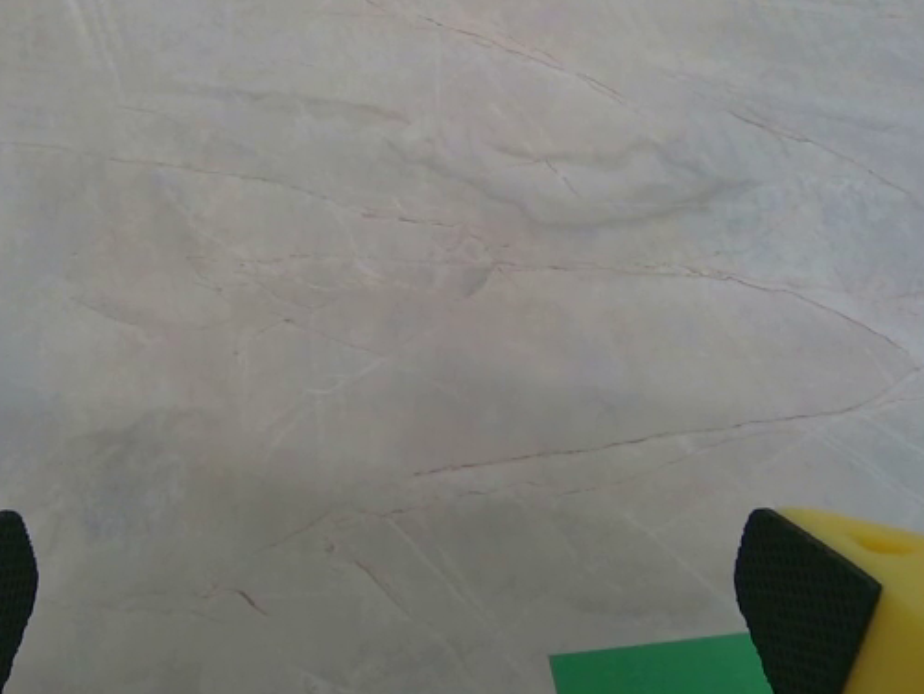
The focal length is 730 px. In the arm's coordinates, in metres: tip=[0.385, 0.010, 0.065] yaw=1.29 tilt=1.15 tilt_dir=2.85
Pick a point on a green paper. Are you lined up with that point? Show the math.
Green paper: pixel (661, 676)
Going straight down, the gripper lands at: (376, 641)
Offset right in the image ≈ 0.050 m
Offset up in the image ≈ -0.006 m
Image right, in the arm's axes = (cos(yaw), sin(yaw)) = (cos(1.29), sin(1.29)) = (0.277, 0.961)
Image up, in the arm's axes = (-sin(yaw), cos(yaw)) = (-0.961, 0.277)
Move = offset right * image right + offset up * image up = 0.050 * (0.277, 0.961) + (-0.006) * (-0.961, 0.277) = (0.020, 0.046) m
New position = tip + move = (0.385, 0.010) + (0.020, 0.046) = (0.405, 0.056) m
Distance to move = sqrt(0.020^2 + 0.046^2) = 0.050 m
Lined up (within 0.02 m)? 0.050 >= 0.02, so no
